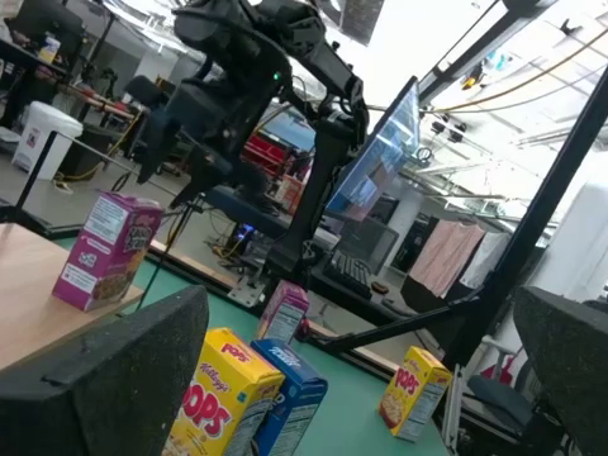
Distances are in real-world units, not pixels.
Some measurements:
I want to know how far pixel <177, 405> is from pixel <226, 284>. Around 739 millimetres.
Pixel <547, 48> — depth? Around 3230 millimetres.
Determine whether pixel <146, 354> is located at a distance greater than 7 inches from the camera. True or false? False.
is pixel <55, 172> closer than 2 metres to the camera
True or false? False.
